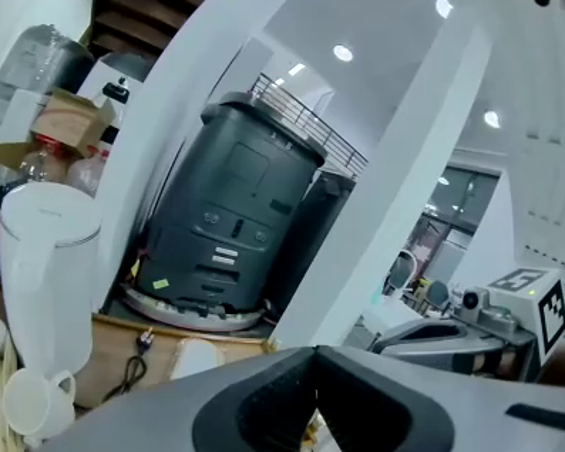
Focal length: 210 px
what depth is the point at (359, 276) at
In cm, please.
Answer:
~77 centimeters.
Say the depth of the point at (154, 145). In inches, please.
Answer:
~27 inches.
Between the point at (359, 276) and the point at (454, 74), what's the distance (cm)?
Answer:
~97 centimeters.
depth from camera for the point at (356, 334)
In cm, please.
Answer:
~135 centimeters.
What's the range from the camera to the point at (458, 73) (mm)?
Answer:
~645 millimeters.
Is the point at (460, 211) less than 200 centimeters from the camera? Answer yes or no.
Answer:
No.
